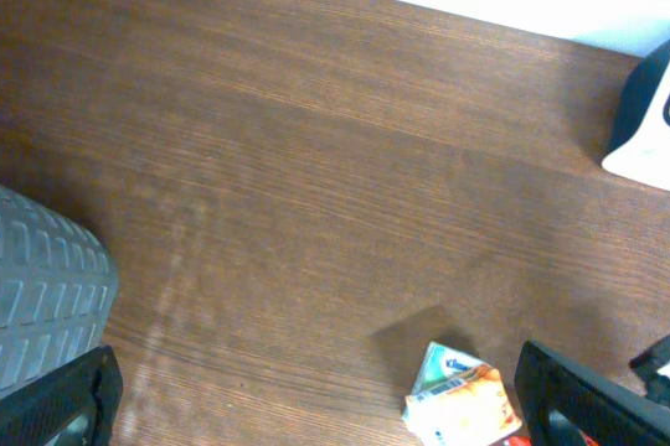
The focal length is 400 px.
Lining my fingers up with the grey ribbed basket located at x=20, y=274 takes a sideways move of 0.168 m left.
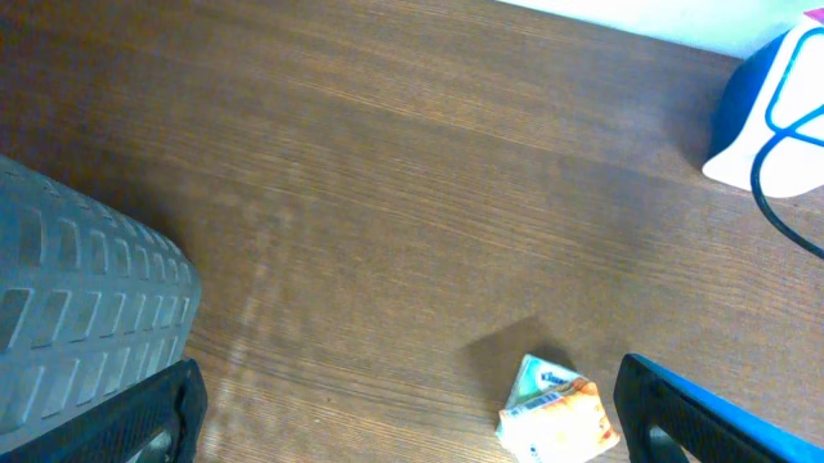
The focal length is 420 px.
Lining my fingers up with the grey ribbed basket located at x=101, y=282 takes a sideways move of 0.168 m left.
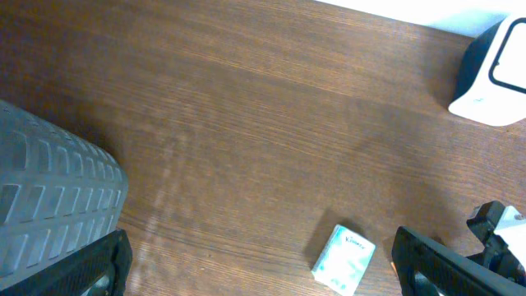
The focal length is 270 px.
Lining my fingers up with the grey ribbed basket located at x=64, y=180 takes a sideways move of 0.168 m left.
